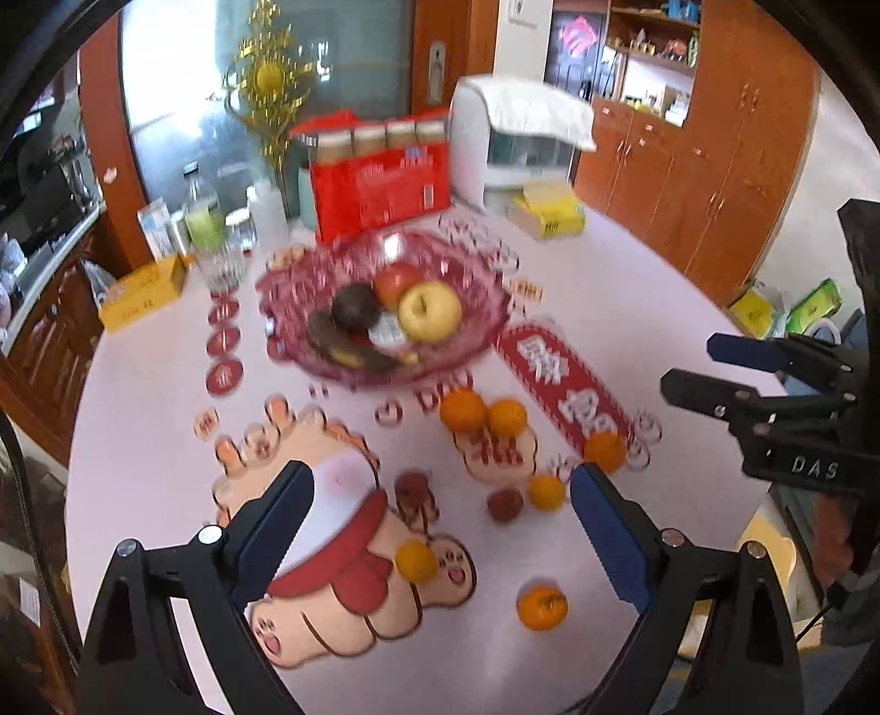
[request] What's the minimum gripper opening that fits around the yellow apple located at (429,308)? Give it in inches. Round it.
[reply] 3 inches
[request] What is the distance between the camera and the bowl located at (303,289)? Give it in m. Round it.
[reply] 0.39 metres
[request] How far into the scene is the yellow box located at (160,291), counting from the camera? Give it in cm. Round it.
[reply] 43 centimetres
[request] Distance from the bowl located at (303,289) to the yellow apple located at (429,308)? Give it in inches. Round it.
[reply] 7 inches
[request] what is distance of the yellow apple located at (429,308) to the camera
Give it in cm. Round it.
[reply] 36 centimetres
